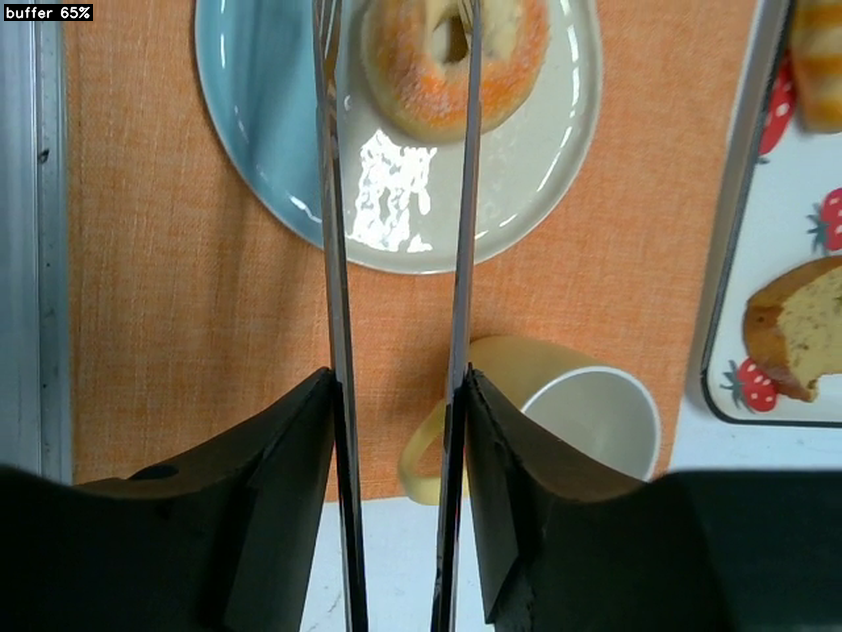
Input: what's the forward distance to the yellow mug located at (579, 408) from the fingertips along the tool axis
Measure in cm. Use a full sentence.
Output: The forward distance from the fingertips along the tool axis to the yellow mug located at (579, 408) is 4.8 centimeters.
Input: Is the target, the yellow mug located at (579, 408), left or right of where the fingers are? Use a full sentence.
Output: To bring the tool in line with the yellow mug located at (579, 408), nudge it right.
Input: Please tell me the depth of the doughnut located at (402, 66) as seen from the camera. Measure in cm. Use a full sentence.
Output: From the viewpoint of this photo, the doughnut located at (402, 66) is 23.1 centimeters away.
